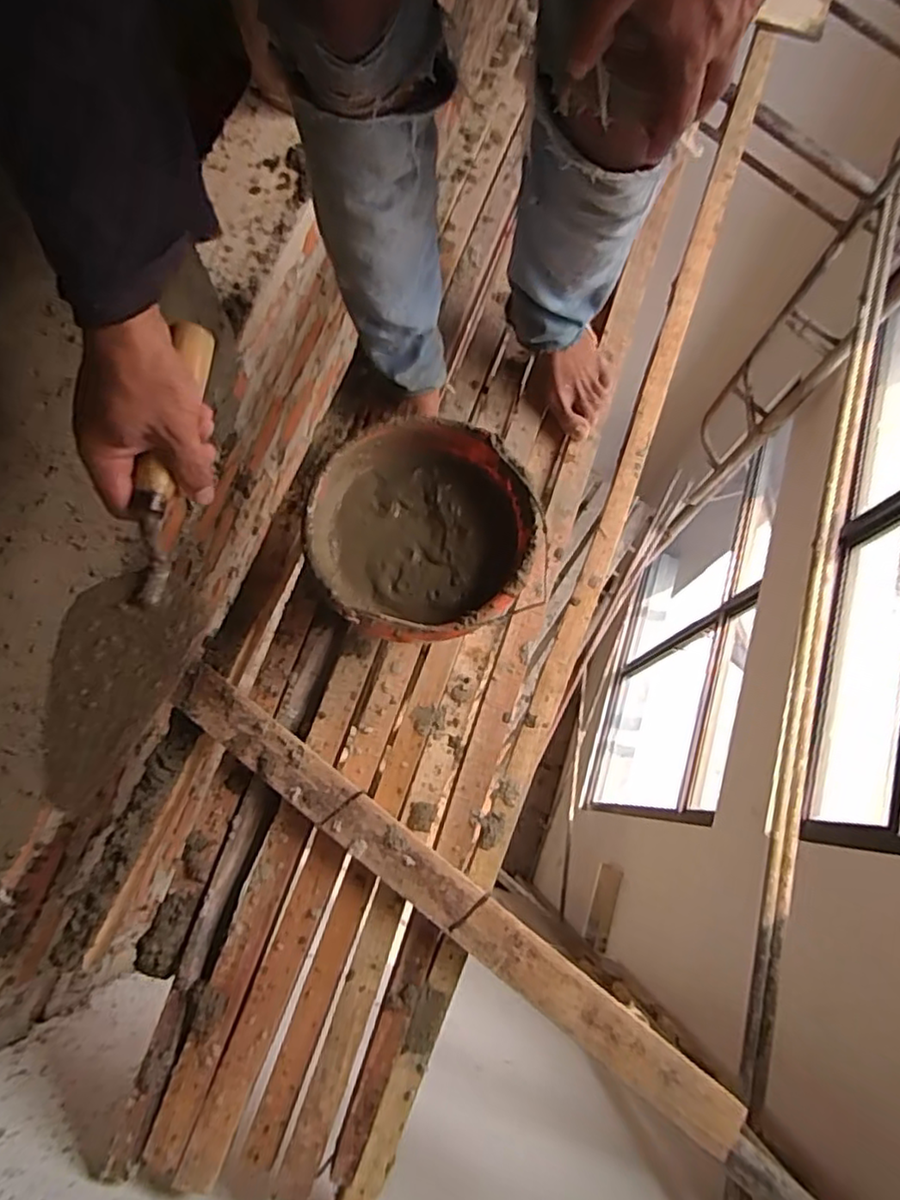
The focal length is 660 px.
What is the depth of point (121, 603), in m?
0.415
